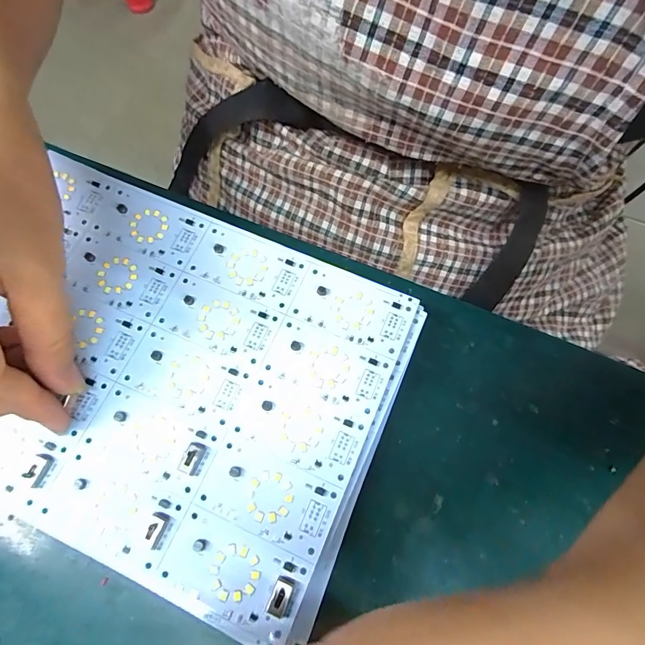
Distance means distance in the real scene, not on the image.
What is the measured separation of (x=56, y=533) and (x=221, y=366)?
3.83 inches

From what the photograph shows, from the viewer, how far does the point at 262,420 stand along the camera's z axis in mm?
197

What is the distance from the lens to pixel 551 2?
0.434ft

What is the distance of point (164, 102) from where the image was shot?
144.2 centimetres

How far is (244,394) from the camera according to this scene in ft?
0.658

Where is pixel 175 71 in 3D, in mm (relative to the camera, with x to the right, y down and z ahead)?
(-503, -858, 1435)

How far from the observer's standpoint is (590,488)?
0.209 m

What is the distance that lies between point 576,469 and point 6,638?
27.7 cm

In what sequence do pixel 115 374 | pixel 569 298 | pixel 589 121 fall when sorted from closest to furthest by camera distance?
pixel 589 121 < pixel 115 374 < pixel 569 298

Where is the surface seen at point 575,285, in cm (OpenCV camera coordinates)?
(18.5, -2.7, 30.7)

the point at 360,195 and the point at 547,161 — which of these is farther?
the point at 360,195

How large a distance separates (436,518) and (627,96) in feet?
0.623

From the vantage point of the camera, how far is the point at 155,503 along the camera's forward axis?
0.602ft

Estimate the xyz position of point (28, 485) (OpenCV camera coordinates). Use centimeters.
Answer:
(-13.0, 7.2, 18.5)

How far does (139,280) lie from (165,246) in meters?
0.023

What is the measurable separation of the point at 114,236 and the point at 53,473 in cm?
12.1

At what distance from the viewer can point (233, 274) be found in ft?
0.723

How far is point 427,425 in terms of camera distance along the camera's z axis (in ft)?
0.719

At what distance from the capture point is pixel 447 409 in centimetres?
22.3

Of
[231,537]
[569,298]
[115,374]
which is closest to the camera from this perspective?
[231,537]

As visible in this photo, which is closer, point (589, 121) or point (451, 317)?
point (589, 121)

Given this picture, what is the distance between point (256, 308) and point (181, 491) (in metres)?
0.092

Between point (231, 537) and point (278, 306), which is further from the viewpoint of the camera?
point (278, 306)
